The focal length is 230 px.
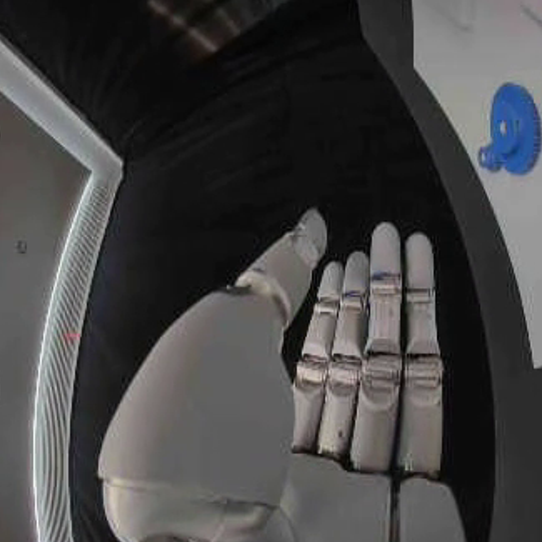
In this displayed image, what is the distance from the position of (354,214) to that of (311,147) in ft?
1.080

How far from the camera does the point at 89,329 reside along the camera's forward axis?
113.8 cm

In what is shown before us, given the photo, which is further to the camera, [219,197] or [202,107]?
[202,107]

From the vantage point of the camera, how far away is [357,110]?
85.5cm

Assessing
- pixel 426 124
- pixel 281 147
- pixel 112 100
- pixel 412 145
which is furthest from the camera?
pixel 112 100

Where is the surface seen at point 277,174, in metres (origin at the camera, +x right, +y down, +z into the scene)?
(0.026, -0.318, 0.897)

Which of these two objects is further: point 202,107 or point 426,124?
point 202,107

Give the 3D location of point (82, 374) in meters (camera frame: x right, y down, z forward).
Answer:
(-1.191, 0.466, 1.039)

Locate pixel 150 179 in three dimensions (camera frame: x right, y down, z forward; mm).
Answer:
(-789, -514, 1350)

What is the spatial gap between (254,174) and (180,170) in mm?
533

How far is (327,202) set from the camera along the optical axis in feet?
2.501

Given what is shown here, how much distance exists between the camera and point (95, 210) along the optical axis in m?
1.390

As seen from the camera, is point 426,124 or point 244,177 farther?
point 244,177

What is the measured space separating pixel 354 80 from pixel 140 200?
4.410 feet

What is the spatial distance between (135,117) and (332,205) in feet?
5.350

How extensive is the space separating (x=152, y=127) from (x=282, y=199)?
1385 millimetres

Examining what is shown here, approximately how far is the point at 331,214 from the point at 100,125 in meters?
1.867

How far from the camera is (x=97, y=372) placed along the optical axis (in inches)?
38.48

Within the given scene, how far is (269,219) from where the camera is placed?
2.742ft

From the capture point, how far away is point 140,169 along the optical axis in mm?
1487

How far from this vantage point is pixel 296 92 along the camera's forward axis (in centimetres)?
104.9

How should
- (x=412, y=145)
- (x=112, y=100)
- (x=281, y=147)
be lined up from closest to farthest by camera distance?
1. (x=412, y=145)
2. (x=281, y=147)
3. (x=112, y=100)

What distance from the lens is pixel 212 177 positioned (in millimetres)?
1059
